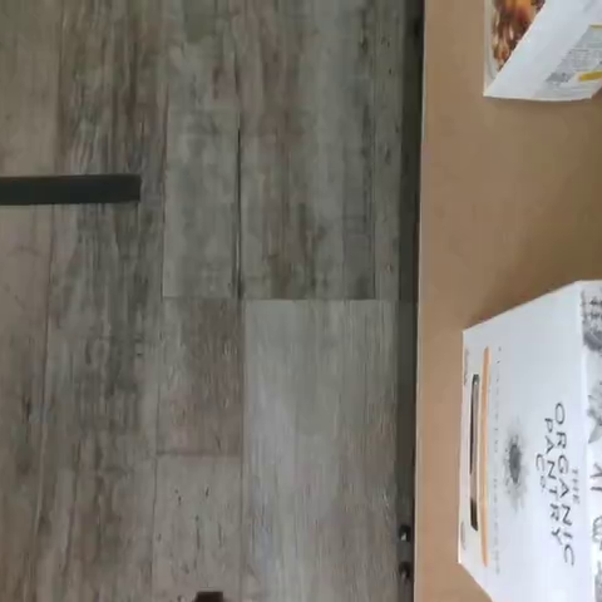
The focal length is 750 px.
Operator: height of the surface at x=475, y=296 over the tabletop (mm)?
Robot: ~0 mm
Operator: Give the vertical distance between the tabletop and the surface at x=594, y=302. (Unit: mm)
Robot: ~181 mm
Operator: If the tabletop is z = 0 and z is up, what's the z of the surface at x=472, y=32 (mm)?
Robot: ~0 mm
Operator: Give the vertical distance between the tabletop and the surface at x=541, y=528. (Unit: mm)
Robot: ~141 mm
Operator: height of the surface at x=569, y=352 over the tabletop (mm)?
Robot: ~172 mm
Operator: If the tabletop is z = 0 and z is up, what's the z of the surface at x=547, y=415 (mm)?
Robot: ~152 mm
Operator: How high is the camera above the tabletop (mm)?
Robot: ~403 mm
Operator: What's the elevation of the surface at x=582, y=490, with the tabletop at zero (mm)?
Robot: ~176 mm
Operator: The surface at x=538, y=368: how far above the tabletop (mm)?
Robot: ~141 mm
